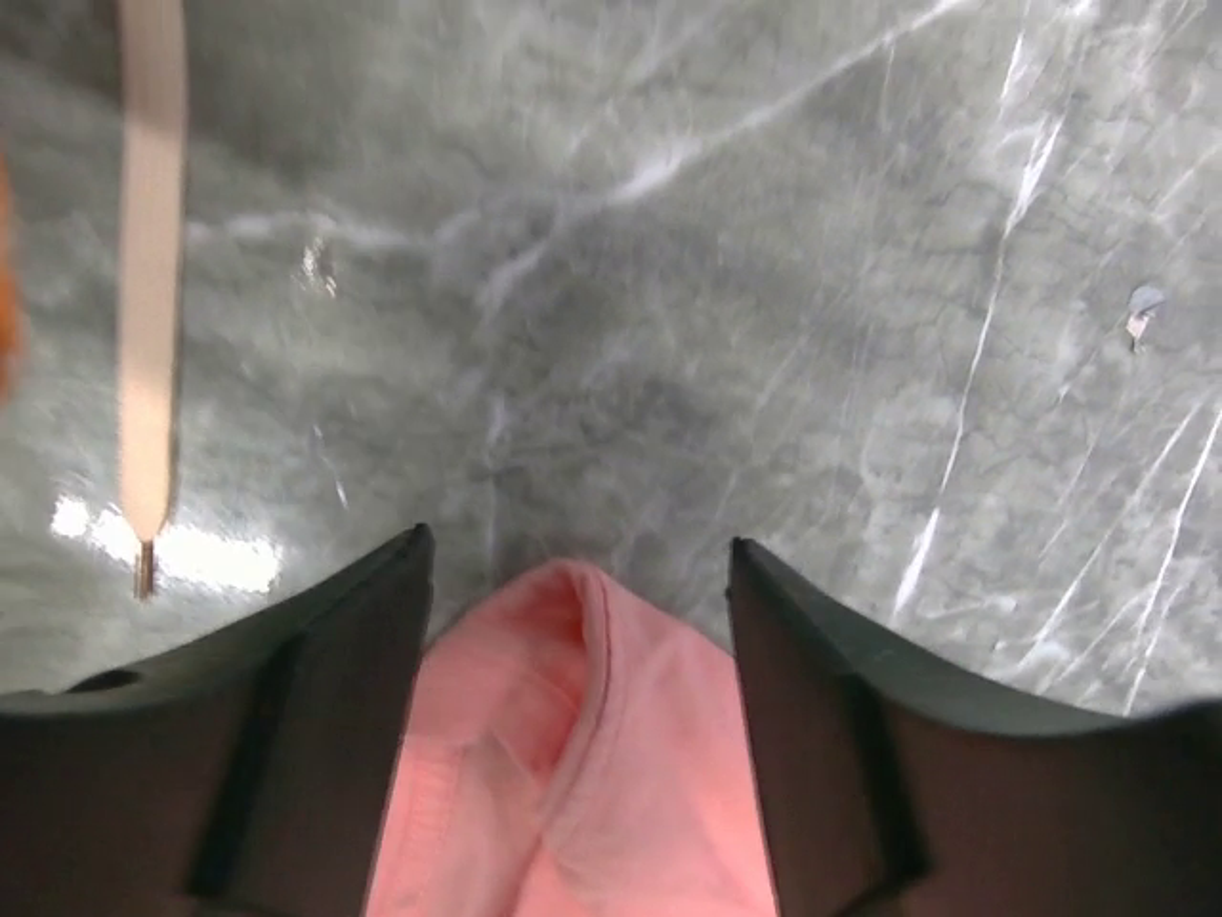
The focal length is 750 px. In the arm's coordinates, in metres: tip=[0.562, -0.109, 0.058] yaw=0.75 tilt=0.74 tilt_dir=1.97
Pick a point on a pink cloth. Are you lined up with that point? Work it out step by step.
Pink cloth: pixel (575, 778)
Spot straight below the gripper: (538, 505)
Offset right in the image ≈ 0.005 m
Offset up in the image ≈ -0.065 m
Image right, in the arm's axes = (cos(yaw), sin(yaw)) = (cos(0.75), sin(0.75)) = (0.732, 0.682)
Image up, in the arm's axes = (-sin(yaw), cos(yaw)) = (-0.682, 0.732)
Move = offset right * image right + offset up * image up = 0.005 * (0.732, 0.682) + (-0.065) * (-0.682, 0.732) = (0.048, -0.044) m
Goal = tip + move = (0.562, -0.109) + (0.048, -0.044) = (0.610, -0.153) m
Distance to move = sqrt(0.048^2 + (-0.044)^2) = 0.065 m
Lined up (within 0.02 m)? 0.065 >= 0.02, so no
